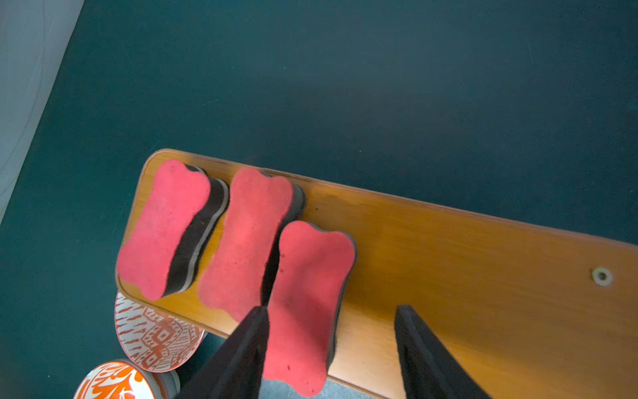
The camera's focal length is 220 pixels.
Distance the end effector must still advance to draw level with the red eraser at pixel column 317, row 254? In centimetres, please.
2.3 centimetres from the fingertips.
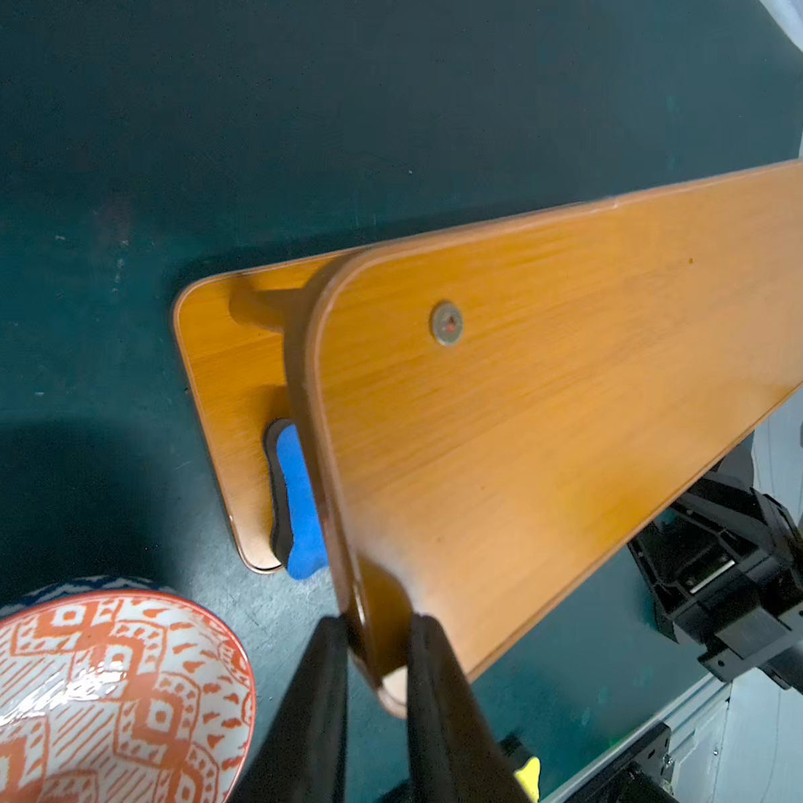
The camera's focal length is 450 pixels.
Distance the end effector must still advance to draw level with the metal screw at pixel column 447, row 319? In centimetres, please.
2.8 centimetres from the fingertips.
